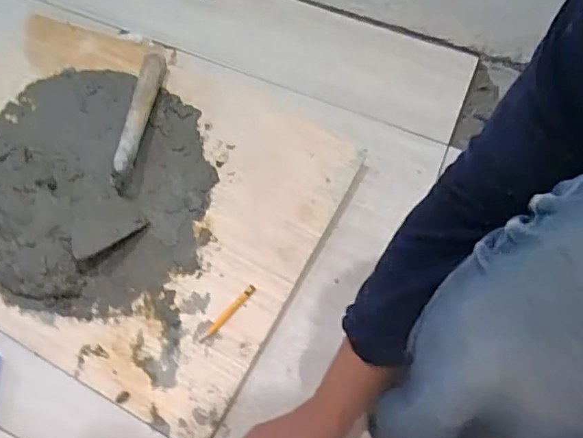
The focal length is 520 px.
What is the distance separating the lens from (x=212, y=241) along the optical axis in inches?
26.61

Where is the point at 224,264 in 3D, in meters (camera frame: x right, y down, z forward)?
(-0.089, 0.058, 0.665)

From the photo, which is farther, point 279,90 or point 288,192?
point 279,90

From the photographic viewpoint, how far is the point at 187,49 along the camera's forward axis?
85.2cm

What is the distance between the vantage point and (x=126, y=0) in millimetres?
905

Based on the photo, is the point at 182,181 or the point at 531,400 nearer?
the point at 531,400

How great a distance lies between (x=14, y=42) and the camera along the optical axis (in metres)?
0.792

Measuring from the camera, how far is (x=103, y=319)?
0.621 m

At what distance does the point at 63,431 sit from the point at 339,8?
0.785 m

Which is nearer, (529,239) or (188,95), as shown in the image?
(529,239)

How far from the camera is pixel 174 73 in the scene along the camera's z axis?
2.610 feet

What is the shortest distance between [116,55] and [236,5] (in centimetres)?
24.4

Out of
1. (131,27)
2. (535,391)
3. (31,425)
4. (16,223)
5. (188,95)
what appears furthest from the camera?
(131,27)

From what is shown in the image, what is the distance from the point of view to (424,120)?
0.841 metres

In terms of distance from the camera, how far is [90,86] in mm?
771

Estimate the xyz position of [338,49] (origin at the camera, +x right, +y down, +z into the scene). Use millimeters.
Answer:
(73, -280, 878)

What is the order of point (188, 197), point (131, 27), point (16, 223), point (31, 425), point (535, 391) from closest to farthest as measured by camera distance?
point (535, 391)
point (31, 425)
point (16, 223)
point (188, 197)
point (131, 27)

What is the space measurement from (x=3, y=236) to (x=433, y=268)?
51.5cm

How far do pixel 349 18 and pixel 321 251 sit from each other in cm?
45.2

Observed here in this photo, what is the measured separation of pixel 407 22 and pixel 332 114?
23.6 centimetres

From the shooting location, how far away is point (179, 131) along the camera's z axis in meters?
0.738

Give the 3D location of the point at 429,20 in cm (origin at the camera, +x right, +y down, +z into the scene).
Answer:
(22.1, -32.8, 89.2)

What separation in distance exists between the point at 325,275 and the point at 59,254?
33.7cm
